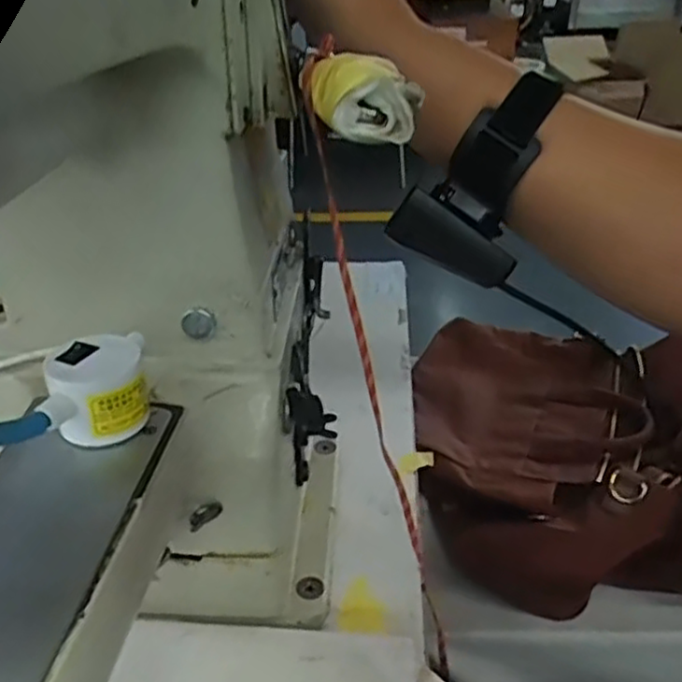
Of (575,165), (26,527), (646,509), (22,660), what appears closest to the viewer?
(22,660)

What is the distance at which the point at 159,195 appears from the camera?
28.2cm

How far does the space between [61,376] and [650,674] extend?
2.006 ft

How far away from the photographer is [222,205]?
0.285 m

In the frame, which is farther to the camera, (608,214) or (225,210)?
(608,214)

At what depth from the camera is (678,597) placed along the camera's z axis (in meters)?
0.635

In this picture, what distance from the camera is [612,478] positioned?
1.960 feet

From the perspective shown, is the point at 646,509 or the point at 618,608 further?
the point at 618,608

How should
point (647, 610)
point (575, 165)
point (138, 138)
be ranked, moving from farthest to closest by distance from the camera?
1. point (647, 610)
2. point (575, 165)
3. point (138, 138)

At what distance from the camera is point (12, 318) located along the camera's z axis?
0.317 meters

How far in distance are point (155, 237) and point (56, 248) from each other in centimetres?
4.3

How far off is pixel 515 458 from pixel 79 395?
0.509 metres

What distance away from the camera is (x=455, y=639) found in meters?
0.622

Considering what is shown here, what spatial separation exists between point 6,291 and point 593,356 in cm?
65.6

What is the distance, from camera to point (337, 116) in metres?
0.266

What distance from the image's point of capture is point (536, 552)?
0.600 m

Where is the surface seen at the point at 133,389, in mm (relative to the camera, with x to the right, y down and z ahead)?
(-80, 18, 271)

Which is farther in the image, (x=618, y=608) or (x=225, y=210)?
(x=618, y=608)

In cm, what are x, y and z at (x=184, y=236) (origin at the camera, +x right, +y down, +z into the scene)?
(-6.5, -4.3, 29.2)

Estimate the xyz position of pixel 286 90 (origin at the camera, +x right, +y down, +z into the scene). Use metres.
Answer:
(-0.024, -0.108, 0.304)

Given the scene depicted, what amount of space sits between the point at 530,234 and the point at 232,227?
0.172m

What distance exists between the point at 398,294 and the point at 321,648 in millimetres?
432

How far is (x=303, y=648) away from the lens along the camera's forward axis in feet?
1.138
